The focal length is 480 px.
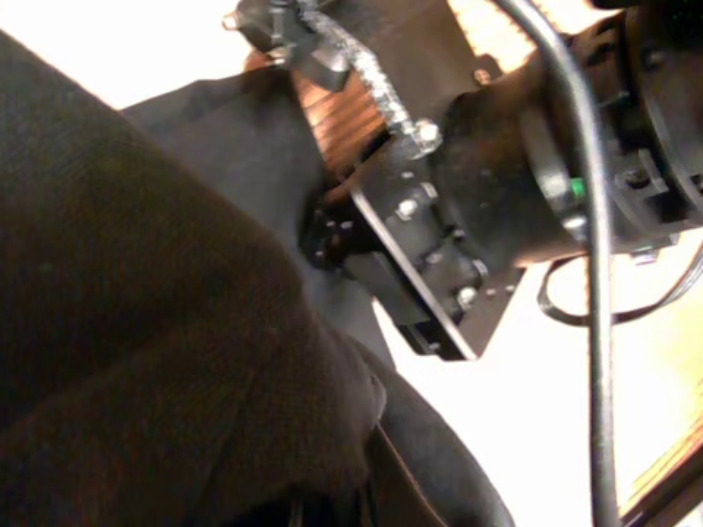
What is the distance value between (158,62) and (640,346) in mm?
326

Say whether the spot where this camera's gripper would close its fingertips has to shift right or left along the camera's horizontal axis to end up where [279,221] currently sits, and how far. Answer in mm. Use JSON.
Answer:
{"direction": "left", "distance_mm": 28}

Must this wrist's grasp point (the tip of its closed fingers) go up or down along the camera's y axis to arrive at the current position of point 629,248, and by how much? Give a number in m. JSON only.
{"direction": "up", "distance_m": 0.038}

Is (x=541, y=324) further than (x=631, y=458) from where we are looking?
No

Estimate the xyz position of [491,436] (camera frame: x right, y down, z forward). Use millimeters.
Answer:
(87, 109, 300)

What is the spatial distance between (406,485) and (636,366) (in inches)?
12.34

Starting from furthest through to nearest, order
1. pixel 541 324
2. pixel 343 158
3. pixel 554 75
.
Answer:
pixel 541 324 → pixel 343 158 → pixel 554 75

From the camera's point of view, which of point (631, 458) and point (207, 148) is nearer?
point (207, 148)

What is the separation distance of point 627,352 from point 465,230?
23.3 centimetres

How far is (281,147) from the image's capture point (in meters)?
0.21

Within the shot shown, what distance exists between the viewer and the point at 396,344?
0.27 metres

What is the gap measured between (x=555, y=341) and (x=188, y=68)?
25.4cm

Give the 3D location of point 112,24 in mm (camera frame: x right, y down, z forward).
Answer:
(-100, -100, 193)

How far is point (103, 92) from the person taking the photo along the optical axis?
0.20 meters

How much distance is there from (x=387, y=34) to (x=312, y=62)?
0.084 feet

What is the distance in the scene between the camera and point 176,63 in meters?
0.20

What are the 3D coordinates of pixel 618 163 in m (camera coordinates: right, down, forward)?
(0.061, -0.023, 0.110)

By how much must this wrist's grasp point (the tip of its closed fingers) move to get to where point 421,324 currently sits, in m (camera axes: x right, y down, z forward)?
(0.025, -0.015, 0.051)

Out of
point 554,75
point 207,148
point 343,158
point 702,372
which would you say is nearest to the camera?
point 554,75

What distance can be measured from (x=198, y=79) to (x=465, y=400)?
0.745 feet

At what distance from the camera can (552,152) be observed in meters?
0.12

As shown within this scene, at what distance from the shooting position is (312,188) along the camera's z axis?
0.707 ft

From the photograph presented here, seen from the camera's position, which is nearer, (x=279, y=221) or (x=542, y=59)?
(x=542, y=59)

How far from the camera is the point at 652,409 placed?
33.1 centimetres

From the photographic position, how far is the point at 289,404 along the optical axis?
8.2 centimetres

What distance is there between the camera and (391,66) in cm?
14.9

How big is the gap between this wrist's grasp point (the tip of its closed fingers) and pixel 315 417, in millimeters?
18
